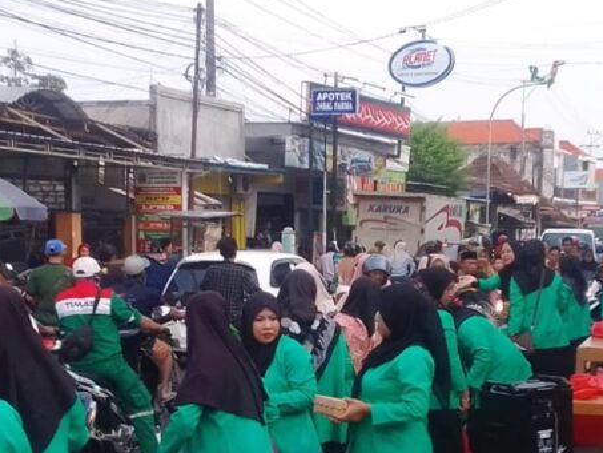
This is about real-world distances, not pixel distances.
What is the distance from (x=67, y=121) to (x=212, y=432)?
13.8 metres

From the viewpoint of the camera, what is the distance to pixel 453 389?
637 cm

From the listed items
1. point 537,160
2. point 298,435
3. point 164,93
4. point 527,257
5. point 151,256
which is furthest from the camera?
point 537,160

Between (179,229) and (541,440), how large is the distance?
50.5 feet

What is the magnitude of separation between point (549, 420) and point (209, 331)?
2771 millimetres

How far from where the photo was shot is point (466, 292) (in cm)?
750

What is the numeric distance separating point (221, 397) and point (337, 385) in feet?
5.09

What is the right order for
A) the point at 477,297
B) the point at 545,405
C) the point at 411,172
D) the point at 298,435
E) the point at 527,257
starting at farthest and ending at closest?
the point at 411,172 → the point at 527,257 → the point at 477,297 → the point at 545,405 → the point at 298,435

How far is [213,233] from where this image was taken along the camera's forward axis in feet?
76.9

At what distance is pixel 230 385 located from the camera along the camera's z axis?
424 centimetres

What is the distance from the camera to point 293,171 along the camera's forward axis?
28.2 metres

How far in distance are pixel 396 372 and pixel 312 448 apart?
0.67 metres

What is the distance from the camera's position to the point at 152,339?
8.75 meters

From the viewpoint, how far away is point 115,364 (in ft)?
25.0

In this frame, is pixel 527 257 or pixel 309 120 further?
pixel 309 120

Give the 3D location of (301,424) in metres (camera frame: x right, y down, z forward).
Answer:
(0.00, 1.00, 5.22)

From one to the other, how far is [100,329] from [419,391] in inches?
133

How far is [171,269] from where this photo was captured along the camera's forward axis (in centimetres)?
1338

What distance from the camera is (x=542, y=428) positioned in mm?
6179

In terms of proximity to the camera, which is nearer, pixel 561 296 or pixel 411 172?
pixel 561 296

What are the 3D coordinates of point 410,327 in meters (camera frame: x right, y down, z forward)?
(0.52, 0.48, 4.95)

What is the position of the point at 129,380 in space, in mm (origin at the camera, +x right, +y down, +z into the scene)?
(-1285, 1149, 7691)

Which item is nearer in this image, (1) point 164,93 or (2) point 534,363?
(2) point 534,363
